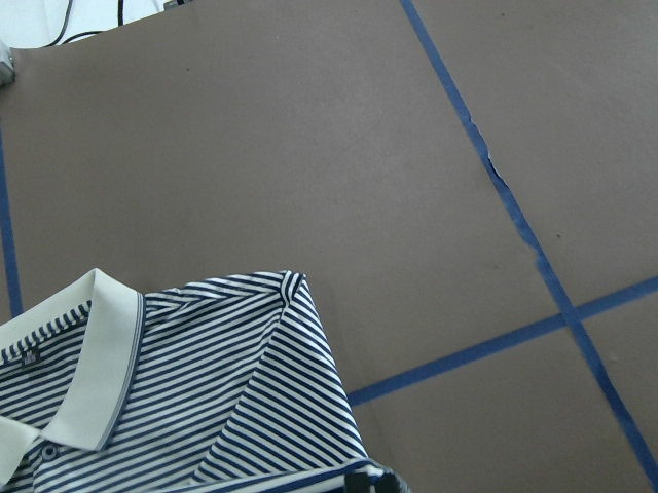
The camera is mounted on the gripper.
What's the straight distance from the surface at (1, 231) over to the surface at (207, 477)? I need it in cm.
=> My estimate is 27.4 centimeters.
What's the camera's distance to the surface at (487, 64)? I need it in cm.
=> Depth: 42.1 centimeters.
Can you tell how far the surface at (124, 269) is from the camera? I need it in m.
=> Approximately 0.387 meters.
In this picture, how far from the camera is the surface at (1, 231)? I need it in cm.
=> Maybe 40.5 centimeters.
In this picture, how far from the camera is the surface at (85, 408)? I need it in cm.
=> It's about 34.4 centimeters away.
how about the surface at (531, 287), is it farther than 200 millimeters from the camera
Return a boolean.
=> True
